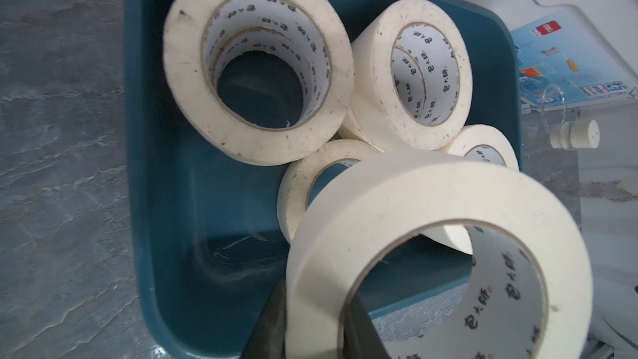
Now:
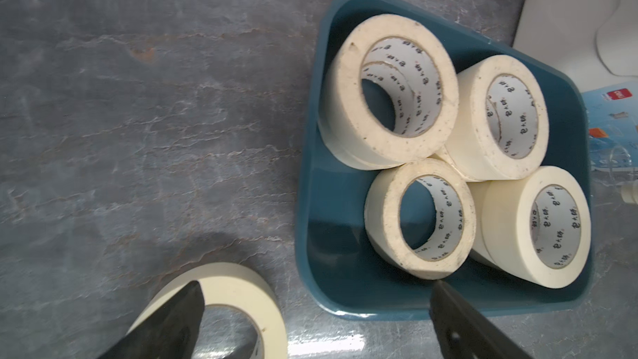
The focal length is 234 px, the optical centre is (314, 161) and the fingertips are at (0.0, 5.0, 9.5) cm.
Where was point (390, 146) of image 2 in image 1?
[263, 147]
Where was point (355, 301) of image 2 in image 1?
[234, 342]
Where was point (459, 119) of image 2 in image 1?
[359, 91]
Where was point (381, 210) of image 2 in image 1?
[285, 213]
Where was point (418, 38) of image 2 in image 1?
out of view
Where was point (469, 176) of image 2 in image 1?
[389, 151]
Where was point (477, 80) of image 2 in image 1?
[377, 37]
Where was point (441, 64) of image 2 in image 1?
[325, 22]
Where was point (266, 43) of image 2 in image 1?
[101, 21]
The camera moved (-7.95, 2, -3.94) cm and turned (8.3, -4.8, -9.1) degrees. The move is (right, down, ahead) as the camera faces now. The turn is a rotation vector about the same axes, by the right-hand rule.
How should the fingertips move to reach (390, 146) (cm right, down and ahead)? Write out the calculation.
Same point in image 1: (263, 147)
Lens distortion: small
With the camera's turn undone = (263, 147) rotated by (-8.3, 4.8, 9.1) degrees = (283, 175)
Disparity in x = 283 − 390 = -107 px
Pixels from centre = 283 − 314 = -31 px
Depth = (focal length × move right − pixels from centre × move ahead) ÷ disparity = (234 × (-7.95) − (-31) × (-3.94)) ÷ (-107) = (-1860.3 − 122.14) ÷ (-107) = -1982.44 ÷ (-107) = 18.5 cm
Right of the camera = (x − centre x) × depth ÷ focal length = (390 − 314) × 18.5 ÷ 234 = 6.0 cm
Down from the camera = (y − centre y) × depth ÷ focal length = (146 − 161) × 18.5 ÷ 234 = -1.2 cm
From the fingertips = (right, down, depth) − fingertips = (6.0, -1.2, 18.5) − (0.0, 5.0, 9.5) = (6.0, -6.2, 9.0) cm
Between the fingers? no
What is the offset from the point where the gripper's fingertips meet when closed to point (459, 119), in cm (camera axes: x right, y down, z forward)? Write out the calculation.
Same point in image 1: (359, 91)
Lens distortion: small
With the camera's turn undone = (359, 91) rotated by (-8.3, 4.8, 9.1) degrees = (386, 135)
Disparity in x = 386 − 459 = -73 px
Pixels from centre = 386 − 314 = 72 px
Depth = (focal length × move right − pixels from centre × move ahead) ÷ disparity = (234 × (-7.95) − 72 × (-3.94)) ÷ (-73) = (-1860.3 − (-283.68)) ÷ (-73) = -1576.62 ÷ (-73) = 21.6 cm
Right of the camera ≈ 13.4 cm
Down from the camera ≈ -3.7 cm
From the fingertips = (right, down, depth) − fingertips = (13.4, -3.7, 21.6) − (0.0, 5.0, 9.5) = (13.4, -8.7, 12.1) cm
Between the fingers? no
